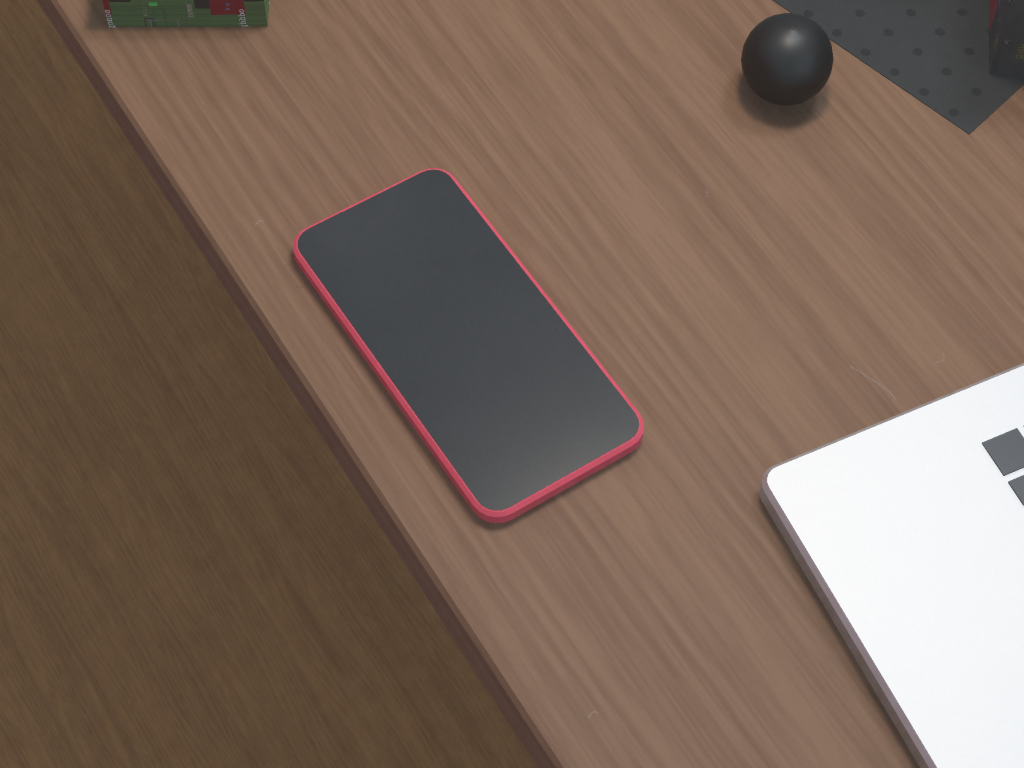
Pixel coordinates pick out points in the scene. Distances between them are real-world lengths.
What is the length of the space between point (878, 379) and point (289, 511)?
0.92 metres

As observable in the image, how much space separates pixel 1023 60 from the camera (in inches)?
34.61

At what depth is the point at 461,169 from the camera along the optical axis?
0.86 metres

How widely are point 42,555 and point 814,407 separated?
98.5cm

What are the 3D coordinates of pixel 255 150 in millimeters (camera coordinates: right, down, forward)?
(-111, -101, 866)

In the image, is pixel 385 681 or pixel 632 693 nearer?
pixel 632 693

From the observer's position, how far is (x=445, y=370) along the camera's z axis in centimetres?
79.7

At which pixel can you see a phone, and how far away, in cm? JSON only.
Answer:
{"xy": [468, 344], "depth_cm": 80.3}

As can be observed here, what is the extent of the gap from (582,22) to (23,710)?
88.3cm

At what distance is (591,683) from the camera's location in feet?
2.41

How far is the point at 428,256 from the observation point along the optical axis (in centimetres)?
82.6

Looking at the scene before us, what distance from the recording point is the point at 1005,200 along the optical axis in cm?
85.3

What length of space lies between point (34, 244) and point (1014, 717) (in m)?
1.27

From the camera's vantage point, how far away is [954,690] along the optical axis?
0.72m

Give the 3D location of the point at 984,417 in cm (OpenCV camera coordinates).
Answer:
(18.5, 1.3, 78.2)

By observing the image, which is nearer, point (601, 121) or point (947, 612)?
point (947, 612)

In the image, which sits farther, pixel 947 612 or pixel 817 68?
pixel 817 68

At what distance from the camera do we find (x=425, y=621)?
63.14 inches
